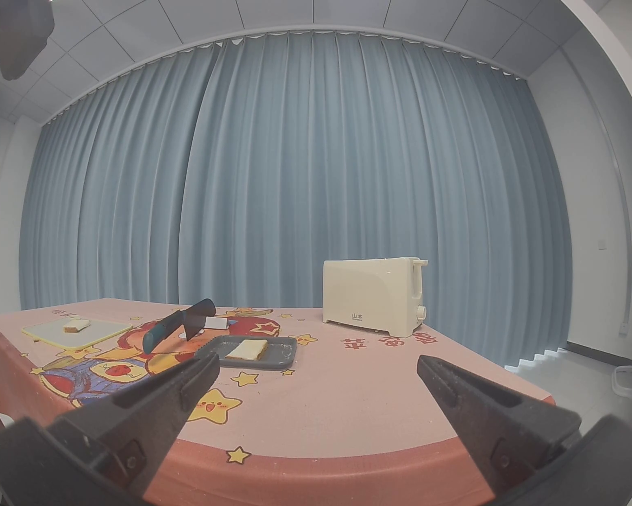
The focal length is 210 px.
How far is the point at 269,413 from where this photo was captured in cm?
18.3

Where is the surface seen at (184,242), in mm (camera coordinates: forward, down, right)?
(1184, -66, -816)

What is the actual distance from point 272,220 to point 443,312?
3.966 feet

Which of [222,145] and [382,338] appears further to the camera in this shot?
[222,145]

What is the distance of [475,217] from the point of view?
121.8cm

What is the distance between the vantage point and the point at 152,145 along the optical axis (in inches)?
49.70

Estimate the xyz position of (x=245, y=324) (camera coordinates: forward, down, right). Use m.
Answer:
(0.503, 0.180, -0.179)

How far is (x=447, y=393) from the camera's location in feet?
0.23

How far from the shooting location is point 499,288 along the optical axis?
1185 mm

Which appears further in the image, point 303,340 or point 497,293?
point 497,293

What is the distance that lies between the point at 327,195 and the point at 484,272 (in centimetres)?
117.9

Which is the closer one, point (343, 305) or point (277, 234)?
point (343, 305)

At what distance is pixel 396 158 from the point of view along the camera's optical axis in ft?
4.09

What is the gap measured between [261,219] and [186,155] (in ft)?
2.44

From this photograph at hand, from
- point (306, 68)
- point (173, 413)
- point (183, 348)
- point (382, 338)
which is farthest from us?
point (306, 68)

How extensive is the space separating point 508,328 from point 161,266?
2460 mm

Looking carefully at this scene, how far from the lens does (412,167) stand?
1.25 m

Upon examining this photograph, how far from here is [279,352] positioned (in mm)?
338

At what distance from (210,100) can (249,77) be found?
0.35 m

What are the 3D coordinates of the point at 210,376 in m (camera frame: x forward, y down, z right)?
(0.088, 0.060, -0.051)

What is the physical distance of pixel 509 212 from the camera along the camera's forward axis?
1.20 meters

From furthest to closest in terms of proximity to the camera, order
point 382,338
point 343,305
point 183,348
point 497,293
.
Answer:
point 497,293
point 343,305
point 382,338
point 183,348

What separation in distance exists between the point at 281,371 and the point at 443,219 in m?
1.34
